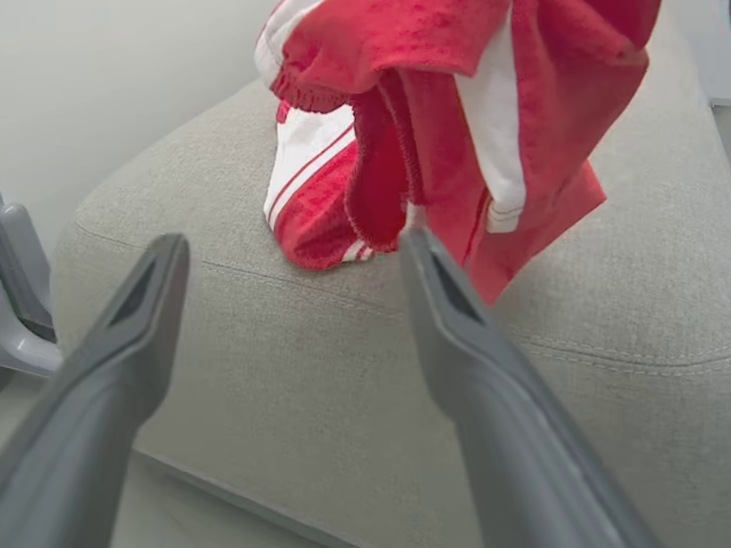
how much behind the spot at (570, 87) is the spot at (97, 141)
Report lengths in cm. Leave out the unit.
59.1

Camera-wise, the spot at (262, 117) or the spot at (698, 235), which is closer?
spot at (698, 235)

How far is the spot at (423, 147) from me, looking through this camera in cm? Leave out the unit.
20.8

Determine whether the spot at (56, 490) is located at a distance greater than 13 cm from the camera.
No.

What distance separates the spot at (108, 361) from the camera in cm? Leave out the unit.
7.6

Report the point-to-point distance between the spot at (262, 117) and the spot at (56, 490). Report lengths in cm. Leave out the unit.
50.4

